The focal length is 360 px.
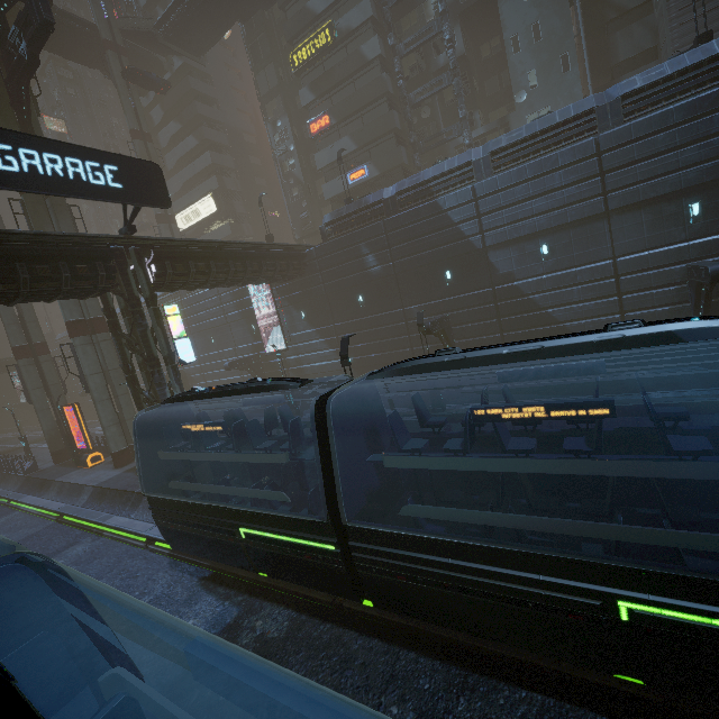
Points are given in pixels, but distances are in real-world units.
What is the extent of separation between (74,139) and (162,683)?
262 feet

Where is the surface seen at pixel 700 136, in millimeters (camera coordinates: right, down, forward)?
(14827, -9697, 15633)

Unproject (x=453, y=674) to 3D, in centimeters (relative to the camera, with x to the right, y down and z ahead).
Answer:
(189, 637, 726)

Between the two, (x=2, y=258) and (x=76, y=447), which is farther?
(x=76, y=447)

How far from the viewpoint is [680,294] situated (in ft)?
56.4

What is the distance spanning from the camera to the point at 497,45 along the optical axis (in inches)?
1283

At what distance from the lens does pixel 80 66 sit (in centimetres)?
5941

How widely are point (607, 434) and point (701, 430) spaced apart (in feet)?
4.09

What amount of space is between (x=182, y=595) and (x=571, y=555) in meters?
11.9

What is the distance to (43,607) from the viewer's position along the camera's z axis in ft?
13.4

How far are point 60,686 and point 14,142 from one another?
16039mm

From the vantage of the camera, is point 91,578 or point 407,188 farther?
point 407,188

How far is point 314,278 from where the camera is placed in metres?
27.8

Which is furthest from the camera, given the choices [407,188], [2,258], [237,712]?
[407,188]

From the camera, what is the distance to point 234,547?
10.1 meters

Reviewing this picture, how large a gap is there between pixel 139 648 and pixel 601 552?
11.8 metres

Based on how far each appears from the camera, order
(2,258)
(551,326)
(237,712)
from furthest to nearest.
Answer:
(551,326)
(2,258)
(237,712)

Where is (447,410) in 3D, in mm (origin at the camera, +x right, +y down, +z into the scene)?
(4860, 2817, 19812)

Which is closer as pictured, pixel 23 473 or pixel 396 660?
pixel 396 660

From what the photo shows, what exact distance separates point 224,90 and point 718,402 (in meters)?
62.1

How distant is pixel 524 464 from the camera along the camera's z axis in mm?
5574

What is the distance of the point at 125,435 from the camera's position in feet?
82.5

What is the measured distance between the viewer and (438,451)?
7637 mm
